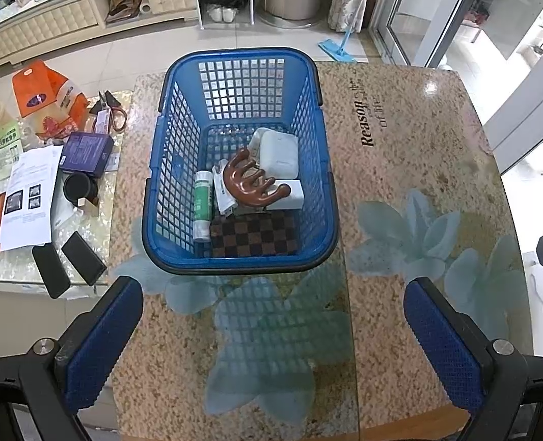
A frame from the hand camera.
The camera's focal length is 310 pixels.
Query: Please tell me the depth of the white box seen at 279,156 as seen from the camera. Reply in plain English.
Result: The white box seen at 279,156 has a depth from the camera of 386 mm.
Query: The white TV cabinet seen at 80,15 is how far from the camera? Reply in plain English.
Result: The image puts the white TV cabinet seen at 80,15 at a depth of 1253 mm.
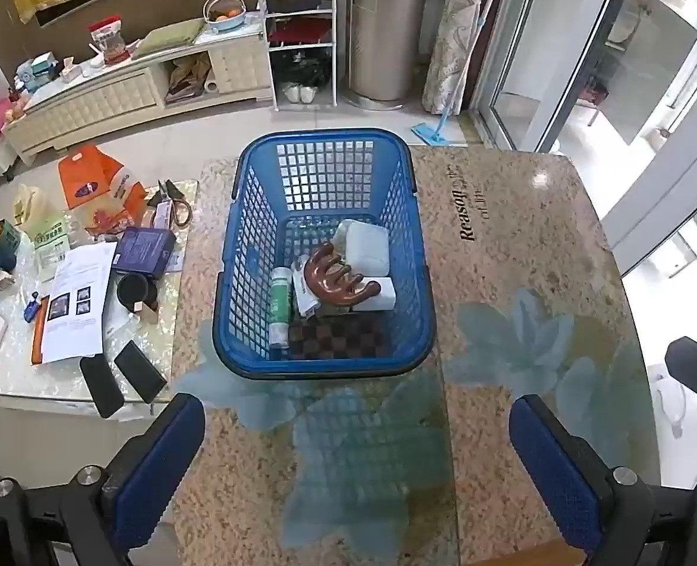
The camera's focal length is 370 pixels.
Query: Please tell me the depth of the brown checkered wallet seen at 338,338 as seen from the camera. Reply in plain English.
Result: The brown checkered wallet seen at 338,338 has a depth from the camera of 382 mm.
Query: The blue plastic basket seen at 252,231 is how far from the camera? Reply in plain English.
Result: The image puts the blue plastic basket seen at 252,231 at a depth of 383 mm.
